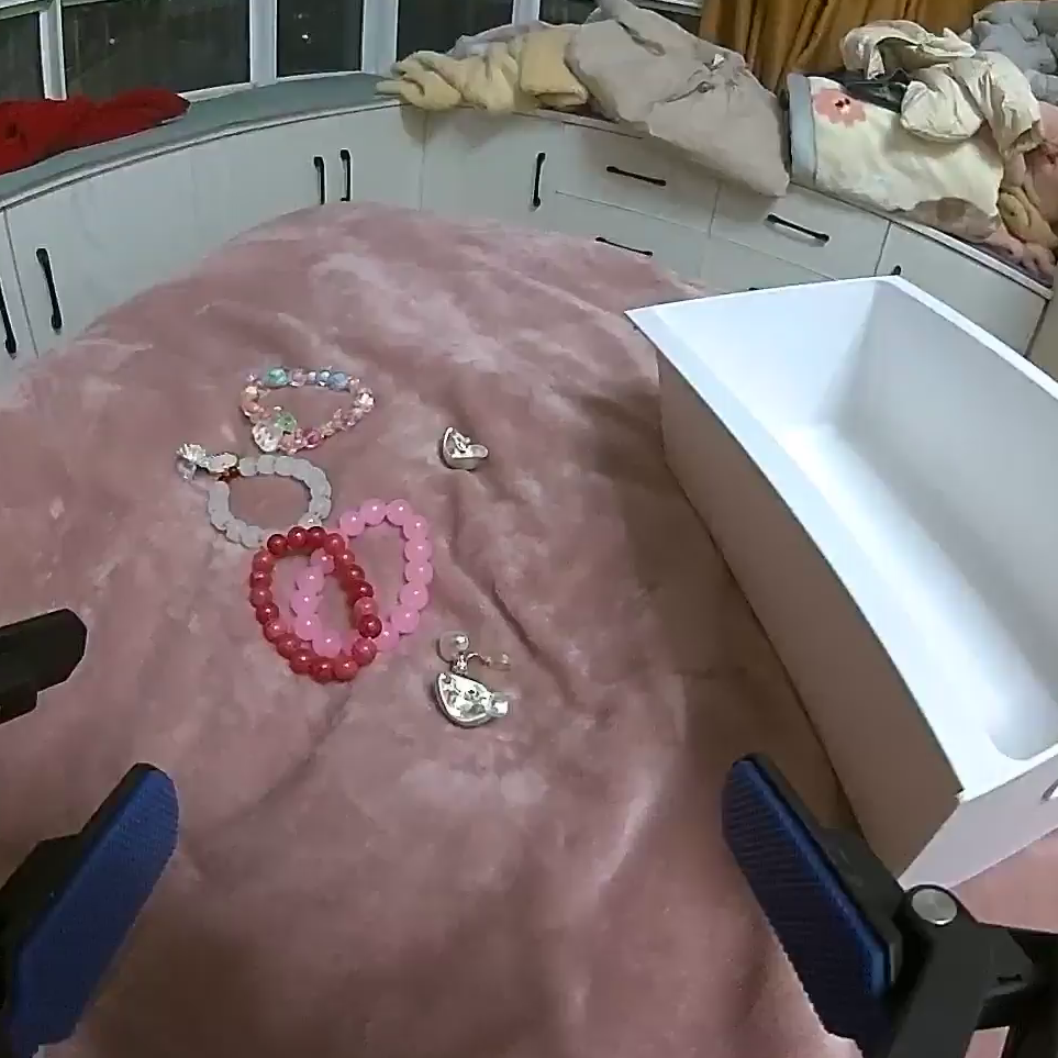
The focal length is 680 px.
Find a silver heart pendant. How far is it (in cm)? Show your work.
Location: (466, 703)
Edge pixels: (435, 687), (498, 718)
Apparent size = √((498 - 435)² + (718 - 687)²) = 70 px
True size ≈ 2.7 cm
Depth = focal length × true size / apparent size = 680 × 2.7 / 70 = 26.2 cm
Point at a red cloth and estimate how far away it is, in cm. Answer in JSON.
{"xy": [2, 138], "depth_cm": 78.7}
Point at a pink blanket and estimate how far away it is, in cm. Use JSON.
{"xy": [436, 995], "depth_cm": 17.5}
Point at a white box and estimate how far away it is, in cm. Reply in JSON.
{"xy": [998, 609], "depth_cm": 25.0}
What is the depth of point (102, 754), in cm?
22.5
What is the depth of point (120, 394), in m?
0.375
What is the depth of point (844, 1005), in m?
0.061
